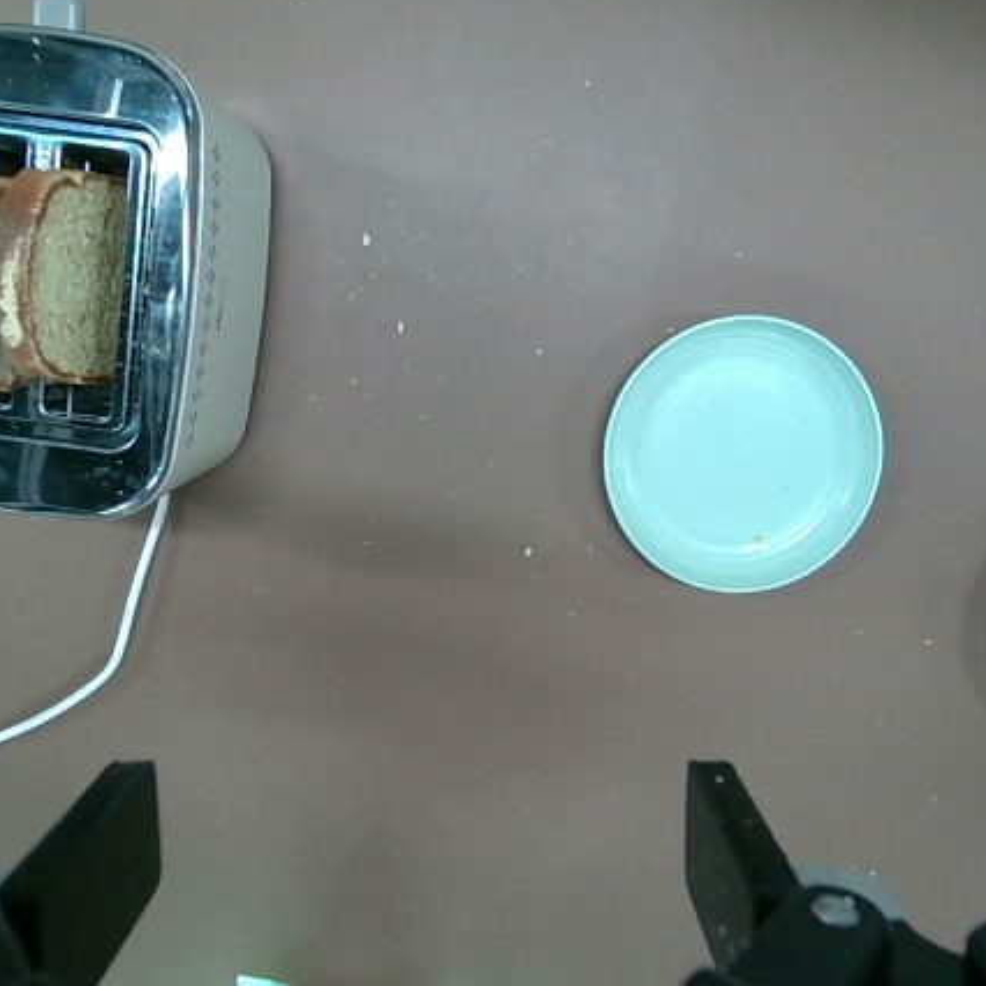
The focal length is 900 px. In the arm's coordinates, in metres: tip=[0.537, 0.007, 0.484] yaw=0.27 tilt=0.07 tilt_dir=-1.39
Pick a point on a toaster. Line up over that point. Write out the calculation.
Toaster: at (45, 93)
Where the gripper would land: (473, 420)
Gap right in the picture ≈ -0.205 m
Gap up in the picture ≈ 0.190 m
Picture right, in the arm's axes = (cos(yaw), sin(yaw)) = (cos(0.27), sin(0.27)) = (0.964, 0.267)
Picture up, in the arm's axes = (-sin(yaw), cos(yaw)) = (-0.267, 0.964)
Move = gap right × picture right + gap up × picture up = -0.205 × (0.964, 0.267) + 0.190 × (-0.267, 0.964) = (-0.248, 0.128) m
Target = tip + move = (0.537, 0.007) + (-0.248, 0.128) = (0.289, 0.135) m
Distance to move = √((-0.248)² + 0.128²) = 0.279 m
Lined up already (within 0.02 m)? 0.279 ≥ 0.02, so no
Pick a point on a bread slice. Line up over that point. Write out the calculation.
Bread slice: at (61, 251)
Where the gripper would land: (473, 420)
Gap right in the picture ≈ -0.193 m
Gap up in the picture ≈ 0.113 m
Picture right, in the arm's axes = (cos(yaw), sin(yaw)) = (cos(0.27), sin(0.27)) = (0.964, 0.267)
Picture up, in the arm's axes = (-sin(yaw), cos(yaw)) = (-0.267, 0.964)
Move = gap right × picture right + gap up × picture up = -0.193 × (0.964, 0.267) + 0.113 × (-0.267, 0.964) = (-0.216, 0.057) m
Target = tip + move = (0.537, 0.007) + (-0.216, 0.057) = (0.321, 0.064) m
Distance to move = √((-0.216)² + 0.057²) = 0.223 m
Lined up already (within 0.02 m)? 0.223 ≥ 0.02, so no
